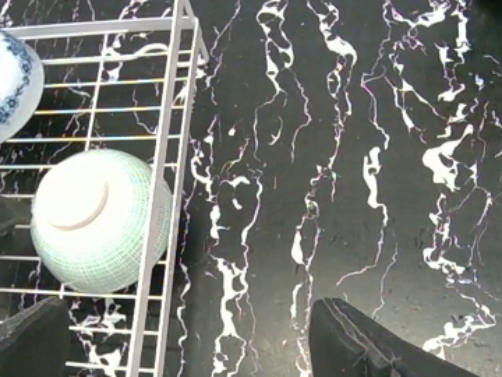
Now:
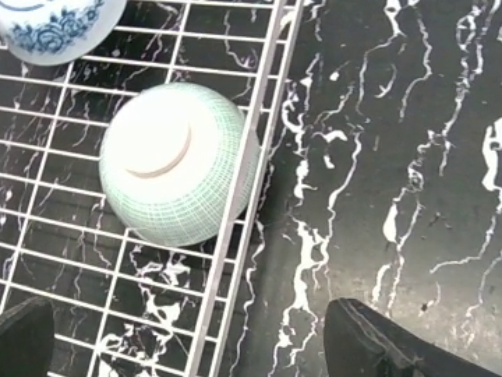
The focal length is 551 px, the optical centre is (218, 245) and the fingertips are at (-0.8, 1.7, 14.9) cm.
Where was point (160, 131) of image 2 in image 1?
[81, 189]
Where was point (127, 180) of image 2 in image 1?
[55, 235]
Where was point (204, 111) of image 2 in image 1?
[118, 168]
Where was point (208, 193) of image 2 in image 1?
[129, 238]
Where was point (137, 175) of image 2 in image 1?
[62, 228]
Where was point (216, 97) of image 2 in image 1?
[128, 156]
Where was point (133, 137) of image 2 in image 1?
[57, 196]
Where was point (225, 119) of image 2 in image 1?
[137, 174]
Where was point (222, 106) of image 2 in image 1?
[133, 164]
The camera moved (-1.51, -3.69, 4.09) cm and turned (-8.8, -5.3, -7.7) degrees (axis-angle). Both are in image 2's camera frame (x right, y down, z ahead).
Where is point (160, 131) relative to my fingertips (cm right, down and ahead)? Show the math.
Same point in image 1: (81, 189)
Lens distortion: small
Without the rotation = (81, 189) rotated by (8.8, 5.3, 7.7) degrees = (145, 89)
Disparity in y = 89 - 131 = -42 px
Pixels from centre = 89 - 245 = -156 px
Depth = (focal length · move down - pixels from centre · move ahead) / disparity = (551 · (-3.69) - (-156) · 4.09) / (-42) = (-2033.19 - (-638.04)) / (-42) = -1395.15 / (-42) = 33.2 cm
Right of the camera = (x - centre x) · depth / focal length = (160 - 218) · 33.2 / 551 = -3.5 cm
Down from the camera = (y - centre y) · depth / focal length = (131 - 245) · 33.2 / 551 = -6.9 cm
Offset = (right, down, depth) - fingertips = (-3.5, -6.9, 33.2) - (-0.8, 1.7, 14.9) = (-2.7, -8.6, 18.3) cm
Between the fingers? no
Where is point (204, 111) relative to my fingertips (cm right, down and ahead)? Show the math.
Same point in image 1: (118, 168)
Lens distortion: small
Without the rotation = (118, 168) rotated by (8.8, 5.3, 7.7) degrees = (184, 71)
Disparity in y = 71 - 111 = -40 px
Pixels from centre = 71 - 245 = -174 px
Depth = (focal length · move down - pixels from centre · move ahead) / disparity = (551 · (-3.69) - (-174) · 4.09) / (-40) = (-2033.19 - (-711.66)) / (-40) = -1321.53 / (-40) = 33.0 cm
Right of the camera = (x - centre x) · depth / focal length = (204 - 218) · 33.0 / 551 = -0.8 cm
Down from the camera = (y - centre y) · depth / focal length = (111 - 245) · 33.0 / 551 = -8.0 cm
Offset = (right, down, depth) - fingertips = (-0.8, -8.0, 33.0) - (-0.8, 1.7, 14.9) = (0.0, -9.7, 18.1) cm
Between the fingers? no
